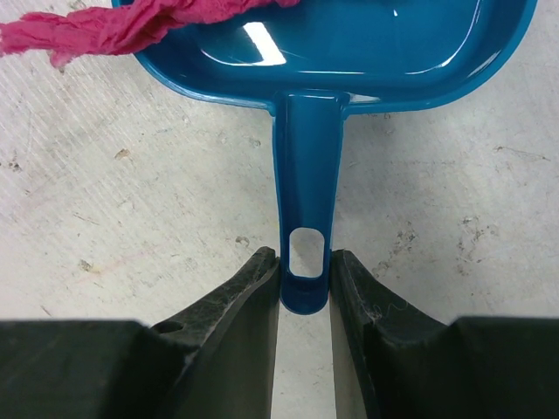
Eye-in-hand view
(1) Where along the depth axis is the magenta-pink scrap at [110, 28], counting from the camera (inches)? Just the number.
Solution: 3.9
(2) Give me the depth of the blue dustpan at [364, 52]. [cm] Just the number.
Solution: 11.5
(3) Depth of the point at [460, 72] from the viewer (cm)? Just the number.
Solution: 11.0
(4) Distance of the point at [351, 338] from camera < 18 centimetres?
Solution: Yes
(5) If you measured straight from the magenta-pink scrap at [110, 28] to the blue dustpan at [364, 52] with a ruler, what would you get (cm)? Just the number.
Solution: 7.1
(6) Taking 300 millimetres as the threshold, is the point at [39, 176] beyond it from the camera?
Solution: No
